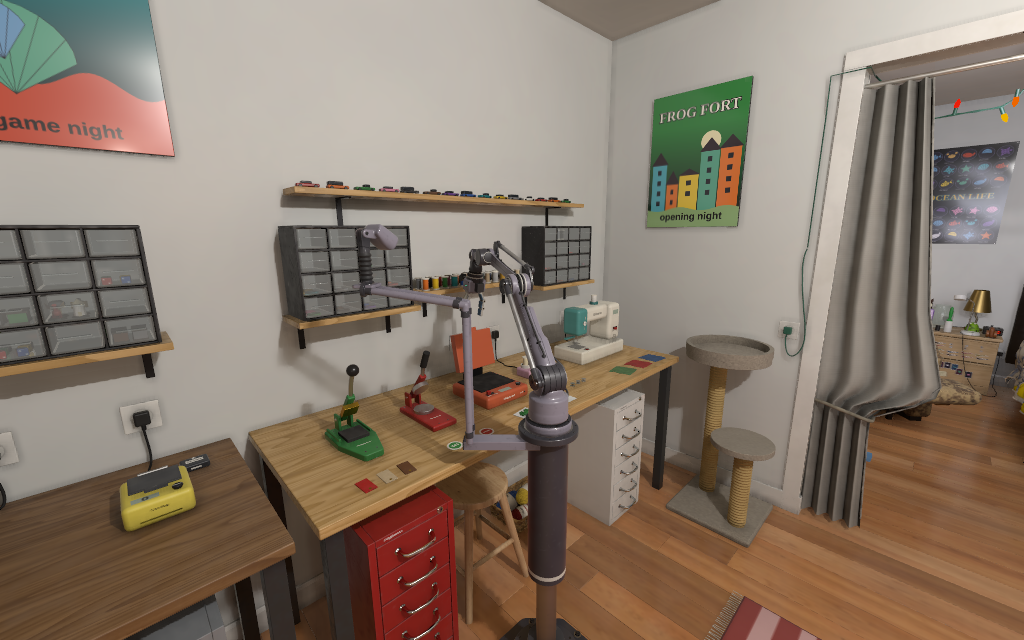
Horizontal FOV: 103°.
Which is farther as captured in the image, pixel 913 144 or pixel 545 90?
pixel 545 90

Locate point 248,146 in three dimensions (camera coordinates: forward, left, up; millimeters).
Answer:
(1283, 821, 540)

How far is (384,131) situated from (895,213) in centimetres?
209.4

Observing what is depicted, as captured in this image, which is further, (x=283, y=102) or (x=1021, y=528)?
(x=1021, y=528)

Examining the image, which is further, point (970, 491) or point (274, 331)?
point (970, 491)

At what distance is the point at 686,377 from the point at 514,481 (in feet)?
3.880

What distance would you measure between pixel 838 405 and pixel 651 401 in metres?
0.949

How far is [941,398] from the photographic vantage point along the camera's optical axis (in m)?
2.628

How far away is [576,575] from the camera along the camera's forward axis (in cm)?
175.6

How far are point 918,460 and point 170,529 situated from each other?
375.2cm

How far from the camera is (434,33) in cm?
165.7

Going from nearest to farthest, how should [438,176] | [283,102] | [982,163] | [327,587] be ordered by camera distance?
[327,587], [283,102], [438,176], [982,163]

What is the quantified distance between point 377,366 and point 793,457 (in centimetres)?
207.8

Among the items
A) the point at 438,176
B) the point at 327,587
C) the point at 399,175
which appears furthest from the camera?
the point at 438,176

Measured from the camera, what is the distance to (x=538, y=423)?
111.5 cm

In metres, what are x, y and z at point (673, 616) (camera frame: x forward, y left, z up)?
(1.566, -0.614, -1.127)

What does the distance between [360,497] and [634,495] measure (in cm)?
161.7

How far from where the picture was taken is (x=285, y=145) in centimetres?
135.2

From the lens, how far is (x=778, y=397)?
2.104 m

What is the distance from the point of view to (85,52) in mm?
1011

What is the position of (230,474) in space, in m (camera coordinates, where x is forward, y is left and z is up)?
(1.151, 0.786, -0.432)

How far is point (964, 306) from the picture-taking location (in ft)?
12.730

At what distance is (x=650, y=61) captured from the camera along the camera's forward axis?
230.7 cm
